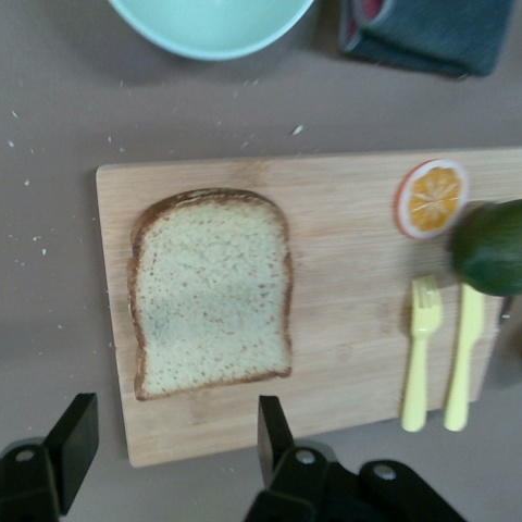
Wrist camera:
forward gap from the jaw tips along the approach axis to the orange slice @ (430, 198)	145 mm
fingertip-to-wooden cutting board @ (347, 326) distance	207 mm
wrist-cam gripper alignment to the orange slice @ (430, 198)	Right by 171 mm; up by 89 mm
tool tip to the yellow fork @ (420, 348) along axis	182 mm
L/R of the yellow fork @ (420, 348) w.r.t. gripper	Right
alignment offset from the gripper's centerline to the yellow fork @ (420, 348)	Right by 190 mm; down by 34 mm
